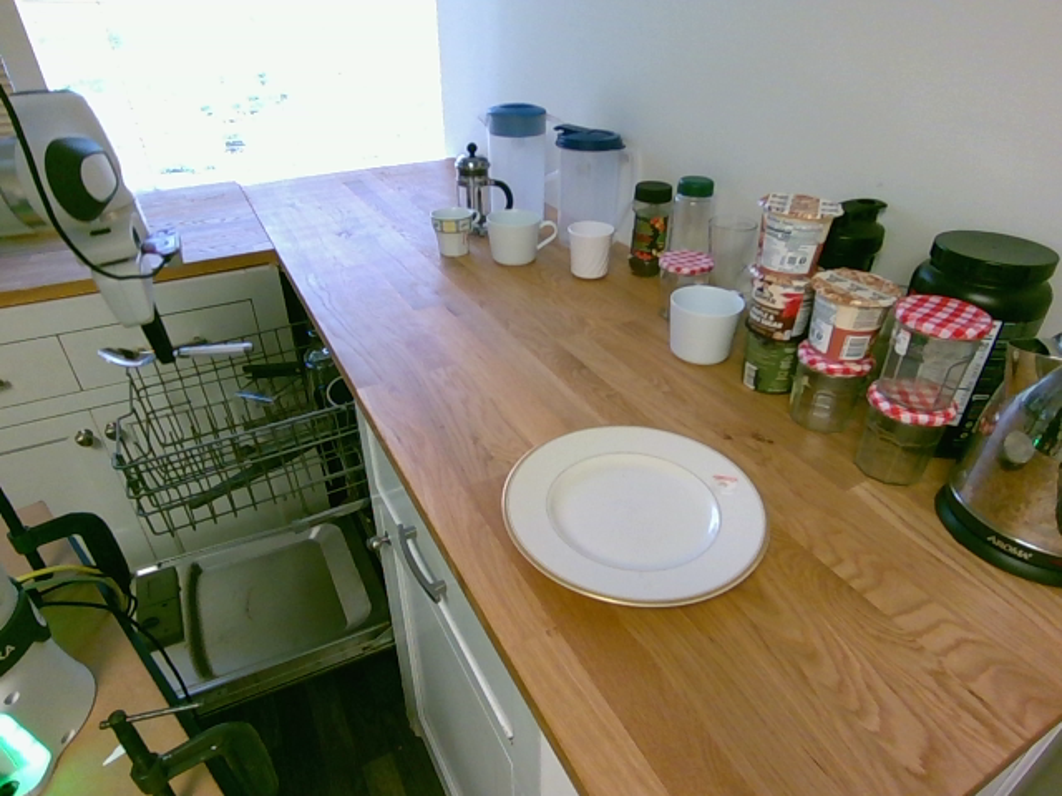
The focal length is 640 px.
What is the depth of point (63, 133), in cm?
68.8
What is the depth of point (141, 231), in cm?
80.0
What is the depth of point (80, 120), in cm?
71.2
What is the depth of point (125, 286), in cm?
75.8
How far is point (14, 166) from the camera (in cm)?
64.3
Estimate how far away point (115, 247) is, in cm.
75.5
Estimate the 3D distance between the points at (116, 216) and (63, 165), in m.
0.114
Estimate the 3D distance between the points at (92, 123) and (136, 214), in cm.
10.9
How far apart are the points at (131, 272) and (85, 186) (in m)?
0.118
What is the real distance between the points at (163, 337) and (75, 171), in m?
0.267
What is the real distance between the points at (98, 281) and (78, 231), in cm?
8.3
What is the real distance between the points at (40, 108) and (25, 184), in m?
0.108
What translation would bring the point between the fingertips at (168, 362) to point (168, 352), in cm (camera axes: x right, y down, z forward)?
1.0, -1.3, -1.8
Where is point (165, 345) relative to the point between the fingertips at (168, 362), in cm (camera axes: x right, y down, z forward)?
1.0, -2.2, -2.7
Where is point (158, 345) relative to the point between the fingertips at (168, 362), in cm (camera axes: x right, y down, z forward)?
0.4, -2.1, -3.1
